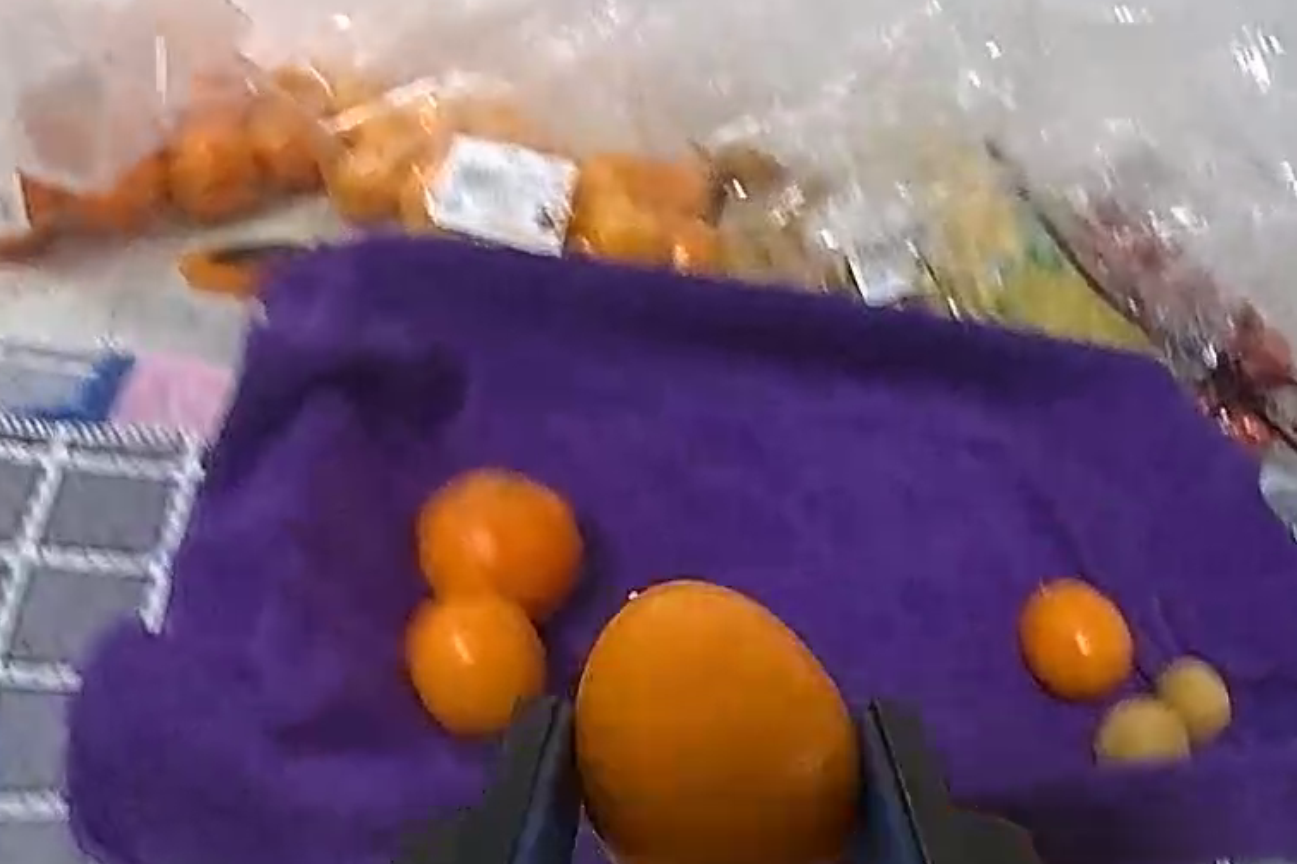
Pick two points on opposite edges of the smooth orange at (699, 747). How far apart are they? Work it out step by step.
Real span: about 3.0 cm
Edge pixels: (578, 747), (859, 747)
Span in pixels = 859 - 578 = 281 px
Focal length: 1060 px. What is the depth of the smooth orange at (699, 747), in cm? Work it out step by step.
Depth = focal length * real span / span in pixels = 1060 * 3.0 / 281 = 11.3 cm
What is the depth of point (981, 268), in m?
0.44
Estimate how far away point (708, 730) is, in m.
0.10
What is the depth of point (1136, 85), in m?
0.40
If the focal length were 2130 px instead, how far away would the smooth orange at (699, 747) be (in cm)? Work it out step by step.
Depth = focal length * real span / span in pixels = 2130 * 3.0 / 281 = 22.7 cm
